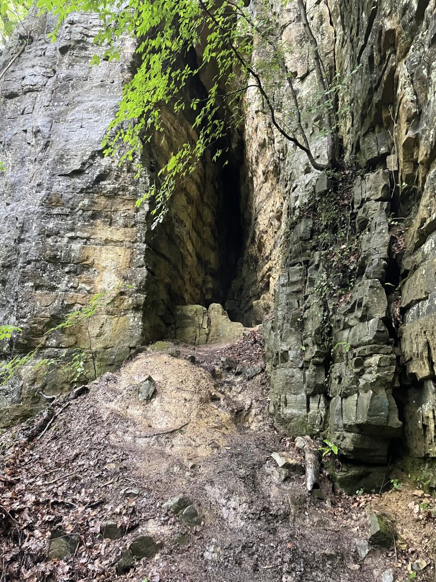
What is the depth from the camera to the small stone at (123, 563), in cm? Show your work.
Edge pixels: (132, 555), (116, 572)
True size parallel to the image plane ≈ 26.5 cm
Size in pixels = √((132 − 116)² + (572 − 555)²) = 23 px
Focal length ≈ 340 px
Distance = focal length × true size ÷ size in pixels = 340 × 26.5 ÷ 23 = 391.7 cm
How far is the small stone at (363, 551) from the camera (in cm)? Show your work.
Edge pixels: (362, 540), (362, 560)
True size parallel to the image plane ≈ 22.4 cm
Size in pixels = 560 − 540 = 20 px
Distance = focal length × true size ÷ size in pixels = 340 × 22.4 ÷ 20 = 380.8 cm
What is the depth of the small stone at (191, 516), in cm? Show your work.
Edge pixels: (187, 506), (194, 525)
True size parallel to the image plane ≈ 25.7 cm
Size in pixels = √((194 − 187)² + (525 − 506)²) = 20 px
Distance = focal length × true size ÷ size in pixels = 340 × 25.7 ÷ 20 = 436.9 cm
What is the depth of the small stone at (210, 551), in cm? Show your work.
Edge pixels: (213, 538), (213, 561)
True size parallel to the image plane ≈ 25.8 cm
Size in pixels = 561 − 538 = 23 px
Distance = focal length × true size ÷ size in pixels = 340 × 25.8 ÷ 23 = 381.4 cm
